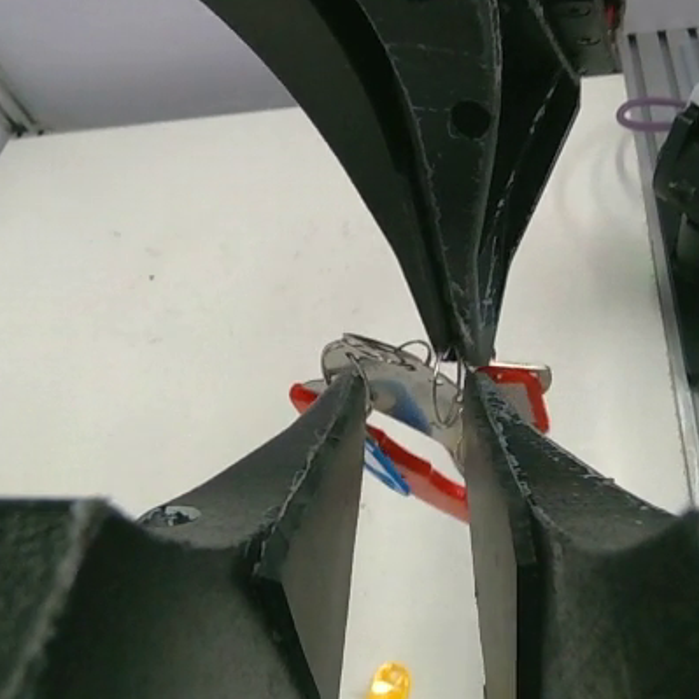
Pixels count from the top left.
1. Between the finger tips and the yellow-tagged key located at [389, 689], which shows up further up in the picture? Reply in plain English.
In the picture, the finger tips appear further up.
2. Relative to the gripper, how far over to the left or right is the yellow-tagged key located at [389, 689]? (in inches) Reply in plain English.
Centering the tool tip on the yellow-tagged key located at [389, 689] calls for a sideways translation of 0.6 in left.
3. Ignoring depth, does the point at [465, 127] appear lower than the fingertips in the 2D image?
No.
